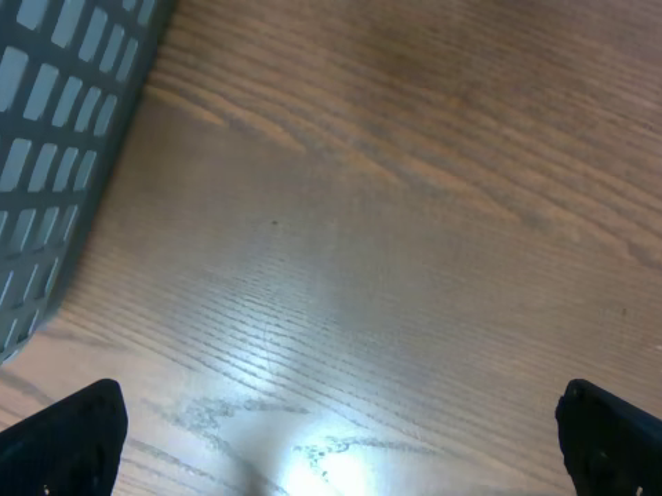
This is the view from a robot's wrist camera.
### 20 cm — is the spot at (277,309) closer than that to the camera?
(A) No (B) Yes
A

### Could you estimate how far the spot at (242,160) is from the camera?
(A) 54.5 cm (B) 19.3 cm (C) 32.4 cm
C

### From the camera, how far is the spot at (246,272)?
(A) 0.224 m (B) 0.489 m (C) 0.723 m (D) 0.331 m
D

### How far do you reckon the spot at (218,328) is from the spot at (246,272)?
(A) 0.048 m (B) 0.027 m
A

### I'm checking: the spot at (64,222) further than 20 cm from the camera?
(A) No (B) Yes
B

